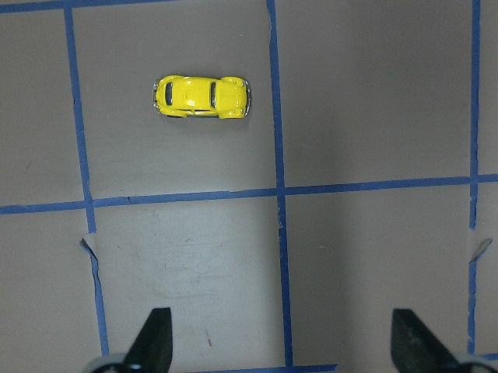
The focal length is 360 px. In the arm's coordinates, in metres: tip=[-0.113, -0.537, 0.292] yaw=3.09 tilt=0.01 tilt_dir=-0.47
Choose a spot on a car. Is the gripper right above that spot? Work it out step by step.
Car: pixel (180, 96)
Going straight down, the gripper lands at: (262, 209)
Error right in the image: about -0.093 m
Error up in the image: about 0.136 m
Image right, in the arm's axes = (cos(yaw), sin(yaw)) = (cos(3.09), sin(3.09)) = (-0.999, 0.052)
Image up, in the arm's axes = (-sin(yaw), cos(yaw)) = (-0.052, -0.999)
Move = error right * image right + error up * image up = -0.093 * (-0.999, 0.052) + 0.136 * (-0.052, -0.999) = (0.086, -0.141) m
Target = tip + move = (-0.113, -0.537) + (0.086, -0.141) = (-0.027, -0.678) m
Distance to move = sqrt(0.086^2 + (-0.141)^2) = 0.165 m
Lined up (within 0.02 m)? 0.165 >= 0.02, so no
